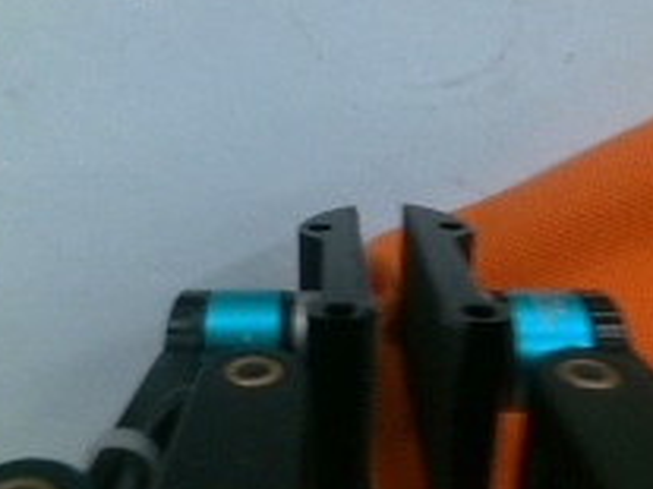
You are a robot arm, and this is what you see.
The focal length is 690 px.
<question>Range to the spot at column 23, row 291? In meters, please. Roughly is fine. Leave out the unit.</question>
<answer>0.11</answer>
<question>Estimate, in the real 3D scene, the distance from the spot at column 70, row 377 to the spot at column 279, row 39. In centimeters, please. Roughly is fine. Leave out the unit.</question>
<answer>8</answer>
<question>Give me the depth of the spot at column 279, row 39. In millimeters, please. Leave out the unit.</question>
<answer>139</answer>
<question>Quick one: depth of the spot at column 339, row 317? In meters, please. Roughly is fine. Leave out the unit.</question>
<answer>0.08</answer>
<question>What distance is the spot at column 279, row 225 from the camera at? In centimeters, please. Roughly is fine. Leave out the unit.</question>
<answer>12</answer>
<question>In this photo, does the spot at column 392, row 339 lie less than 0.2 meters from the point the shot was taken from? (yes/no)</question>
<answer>yes</answer>
